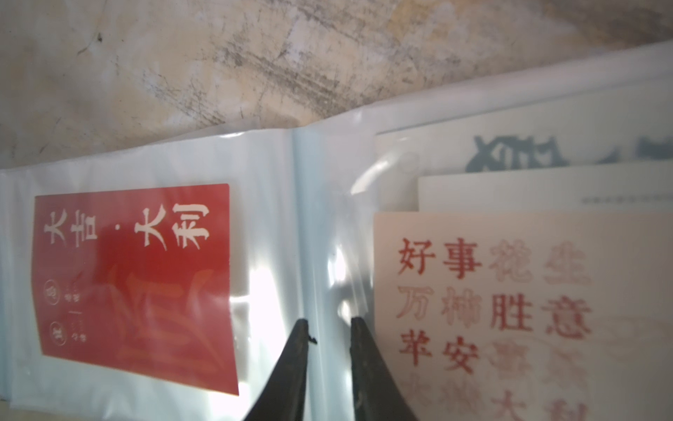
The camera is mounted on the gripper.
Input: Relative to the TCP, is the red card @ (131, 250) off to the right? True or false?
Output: False
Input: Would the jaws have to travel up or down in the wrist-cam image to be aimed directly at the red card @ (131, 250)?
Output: Up
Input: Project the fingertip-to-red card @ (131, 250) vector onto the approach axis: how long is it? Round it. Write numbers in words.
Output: Three centimetres
